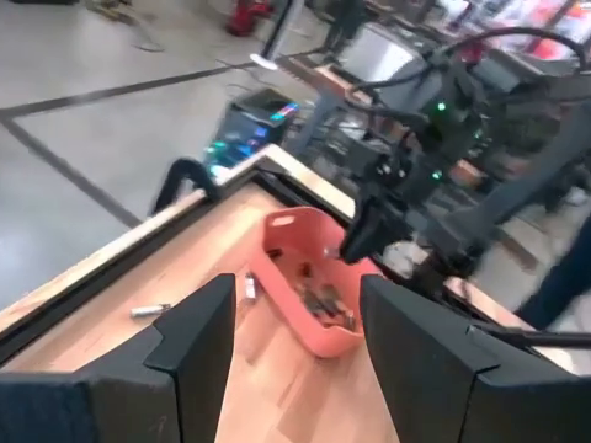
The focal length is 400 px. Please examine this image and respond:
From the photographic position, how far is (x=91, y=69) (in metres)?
2.502

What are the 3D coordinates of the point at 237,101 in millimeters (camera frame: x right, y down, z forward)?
(-276, -559, 1849)

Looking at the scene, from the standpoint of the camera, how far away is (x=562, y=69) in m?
0.446

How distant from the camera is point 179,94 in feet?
9.357

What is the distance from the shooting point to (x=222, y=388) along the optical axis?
0.088 m

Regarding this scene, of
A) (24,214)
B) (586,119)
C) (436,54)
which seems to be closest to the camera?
(436,54)

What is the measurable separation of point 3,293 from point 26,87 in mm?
1363

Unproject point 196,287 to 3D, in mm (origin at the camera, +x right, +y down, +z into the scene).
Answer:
(-124, 82, 488)

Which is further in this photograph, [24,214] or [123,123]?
[123,123]

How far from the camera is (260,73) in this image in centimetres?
394.4

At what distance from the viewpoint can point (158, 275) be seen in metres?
0.472

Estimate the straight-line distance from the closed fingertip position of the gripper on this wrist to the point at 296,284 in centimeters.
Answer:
47.5

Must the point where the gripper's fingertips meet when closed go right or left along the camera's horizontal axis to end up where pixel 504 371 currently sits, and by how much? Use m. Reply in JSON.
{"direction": "right", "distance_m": 0.029}

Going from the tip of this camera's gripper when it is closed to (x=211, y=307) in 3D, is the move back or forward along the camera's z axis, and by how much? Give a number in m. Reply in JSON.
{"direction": "back", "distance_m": 0.029}

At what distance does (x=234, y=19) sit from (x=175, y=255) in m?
4.717

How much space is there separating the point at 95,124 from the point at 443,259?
2009mm

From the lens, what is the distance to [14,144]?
1667 mm

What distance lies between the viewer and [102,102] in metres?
2.267

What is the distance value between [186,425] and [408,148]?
1.352ft

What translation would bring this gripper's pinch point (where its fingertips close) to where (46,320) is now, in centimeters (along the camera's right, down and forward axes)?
(-23.7, 7.3, 24.7)

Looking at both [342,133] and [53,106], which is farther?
[342,133]

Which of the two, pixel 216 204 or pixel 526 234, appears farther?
pixel 526 234

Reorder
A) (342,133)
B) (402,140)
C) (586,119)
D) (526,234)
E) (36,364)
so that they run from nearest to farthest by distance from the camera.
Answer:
(36,364) → (402,140) → (586,119) → (342,133) → (526,234)

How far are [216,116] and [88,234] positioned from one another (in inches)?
63.76

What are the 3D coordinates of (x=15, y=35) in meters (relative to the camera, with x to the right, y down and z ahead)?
(-1.742, -1.161, 2.346)

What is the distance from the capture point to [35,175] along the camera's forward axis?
5.263 feet

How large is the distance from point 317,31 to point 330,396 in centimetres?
507.8
